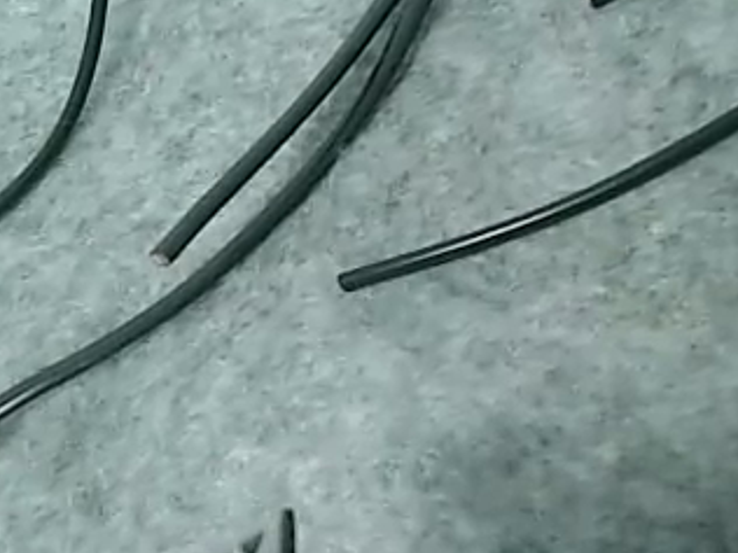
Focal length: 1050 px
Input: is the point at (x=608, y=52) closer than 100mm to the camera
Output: No.
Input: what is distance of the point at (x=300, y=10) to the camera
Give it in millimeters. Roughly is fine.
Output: 231mm.
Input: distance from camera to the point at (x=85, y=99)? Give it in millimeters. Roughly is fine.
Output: 234mm.
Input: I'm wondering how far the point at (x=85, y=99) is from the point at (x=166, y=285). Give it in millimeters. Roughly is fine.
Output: 52mm.
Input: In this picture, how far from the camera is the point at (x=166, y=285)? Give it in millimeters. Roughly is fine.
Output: 208mm.
